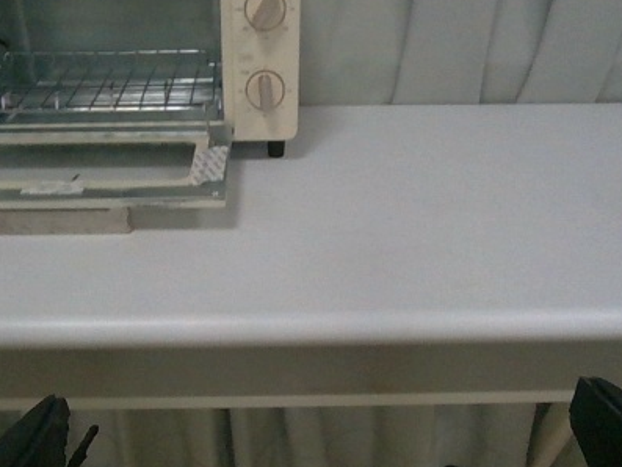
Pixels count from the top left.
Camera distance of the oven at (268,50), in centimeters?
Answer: 59.3cm
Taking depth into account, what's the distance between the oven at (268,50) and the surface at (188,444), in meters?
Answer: 0.590m
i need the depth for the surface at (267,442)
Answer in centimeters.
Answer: 93.1cm
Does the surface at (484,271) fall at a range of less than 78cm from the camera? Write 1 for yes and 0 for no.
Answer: 1
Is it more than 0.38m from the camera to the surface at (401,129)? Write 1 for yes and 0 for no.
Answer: 1
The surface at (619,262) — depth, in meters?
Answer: 0.519m
